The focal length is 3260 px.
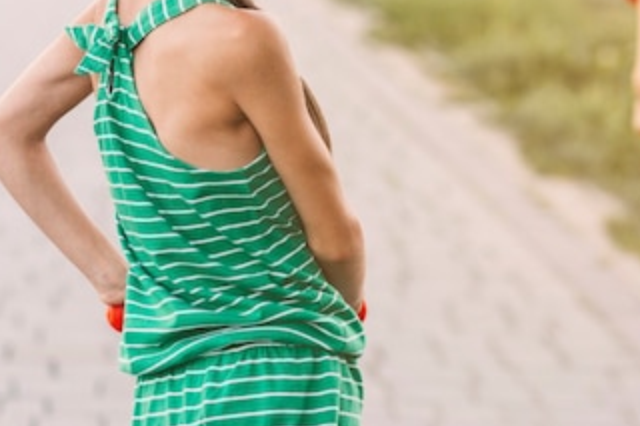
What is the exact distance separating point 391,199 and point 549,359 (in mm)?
3477

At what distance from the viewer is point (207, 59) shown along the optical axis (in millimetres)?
4232

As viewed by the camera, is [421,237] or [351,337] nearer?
[351,337]

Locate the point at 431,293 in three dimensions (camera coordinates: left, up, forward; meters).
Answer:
(-0.41, -0.29, 12.01)

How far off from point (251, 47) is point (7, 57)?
1433 cm

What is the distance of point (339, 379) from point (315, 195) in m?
0.29

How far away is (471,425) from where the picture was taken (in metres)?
9.66

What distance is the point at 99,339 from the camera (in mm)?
10664

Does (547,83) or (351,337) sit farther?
(547,83)

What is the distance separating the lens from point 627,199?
1442 centimetres

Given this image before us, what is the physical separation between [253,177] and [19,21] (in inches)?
633

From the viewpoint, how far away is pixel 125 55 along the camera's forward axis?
4388 mm

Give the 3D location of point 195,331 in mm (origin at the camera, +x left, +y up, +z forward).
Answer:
(172, -162, 4475)

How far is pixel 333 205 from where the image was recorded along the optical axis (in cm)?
444

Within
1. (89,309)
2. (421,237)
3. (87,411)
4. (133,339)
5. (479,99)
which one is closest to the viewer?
(133,339)

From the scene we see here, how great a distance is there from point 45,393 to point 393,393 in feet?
3.70

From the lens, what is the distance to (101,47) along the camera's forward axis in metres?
4.39

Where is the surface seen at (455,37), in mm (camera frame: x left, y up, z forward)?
(-849, 1108, 20477)

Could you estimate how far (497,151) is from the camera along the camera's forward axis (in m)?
16.0

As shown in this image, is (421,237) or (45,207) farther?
(421,237)

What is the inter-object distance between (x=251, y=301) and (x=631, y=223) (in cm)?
939

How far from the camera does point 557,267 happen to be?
41.9 feet

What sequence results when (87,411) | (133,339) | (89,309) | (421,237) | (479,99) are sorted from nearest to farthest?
(133,339) < (87,411) < (89,309) < (421,237) < (479,99)
